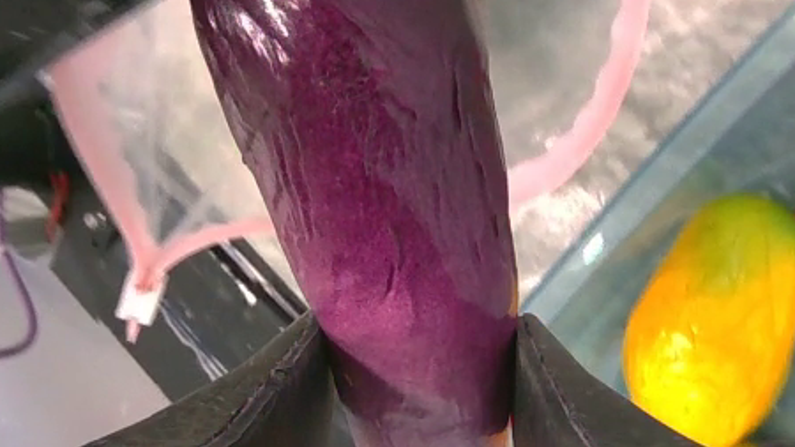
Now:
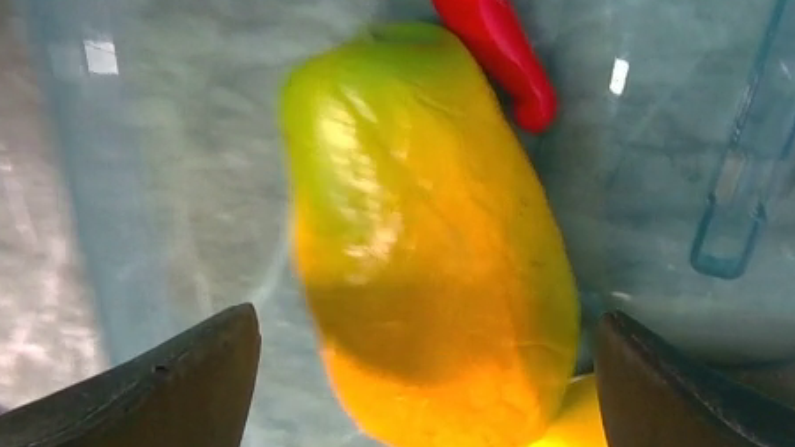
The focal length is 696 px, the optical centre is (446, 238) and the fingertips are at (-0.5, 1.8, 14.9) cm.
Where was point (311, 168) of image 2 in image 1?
[723, 248]
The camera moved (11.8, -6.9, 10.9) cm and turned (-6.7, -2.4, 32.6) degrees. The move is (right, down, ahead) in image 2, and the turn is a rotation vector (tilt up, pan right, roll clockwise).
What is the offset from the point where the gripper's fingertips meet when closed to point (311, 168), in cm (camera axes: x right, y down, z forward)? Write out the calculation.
In image 1: (723, 248)
Lens distortion: small
Corrected for the turn = (723, 248) rotated by (6.7, 2.4, -32.6) degrees = (698, 5)
Parallax in x = 698 - 311 = 387 px
Pixels from centre = 698 - 446 = 252 px
Depth = (focal length * move right - pixels from centre * move ahead) / parallax = (696 * 11.8 - 252 * 10.9) / 387 = (8212.8 - 2746.8) / 387 = 5466 / 387 = 14.1 cm
Right of the camera = (x - centre x) * depth / focal length = (311 - 446) * 14.1 / 696 = -2.7 cm
Down from the camera = (y - centre y) * depth / focal length = (168 - 238) * 14.1 / 696 = -1.4 cm
From the fingertips = (right, down, depth) - fingertips = (-2.7, -1.4, 14.1) - (-0.5, 1.8, 14.9) = (-2.2, -3.2, -0.8) cm
Would the fingertips close on that exact spot? no
